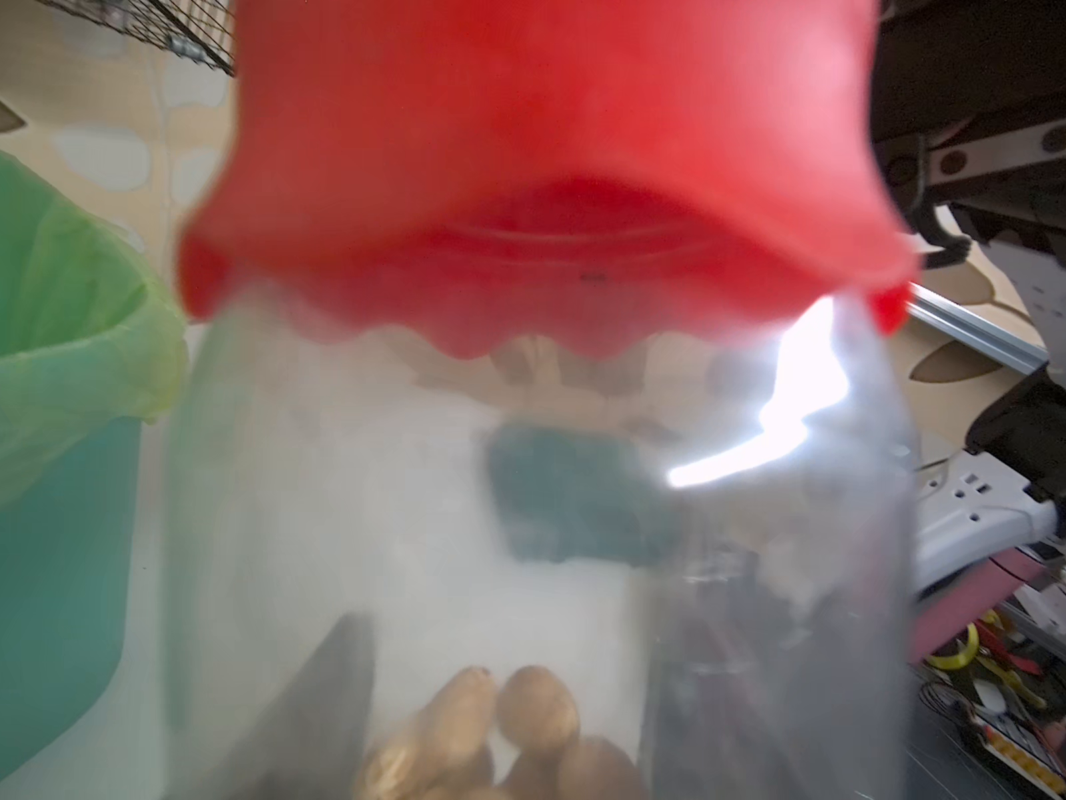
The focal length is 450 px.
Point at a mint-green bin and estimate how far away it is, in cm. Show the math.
Pixel: (37, 323)
Opposite edges: (39, 179), (39, 749)
Size in the image = 749 - 179 = 570 px
Real size ≈ 28.2 cm
Depth = focal length · real size / size in the image = 450 · 28.2 / 570 = 22.3 cm
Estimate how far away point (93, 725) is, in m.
0.268
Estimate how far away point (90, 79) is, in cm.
41.7
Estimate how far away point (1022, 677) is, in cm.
70.7
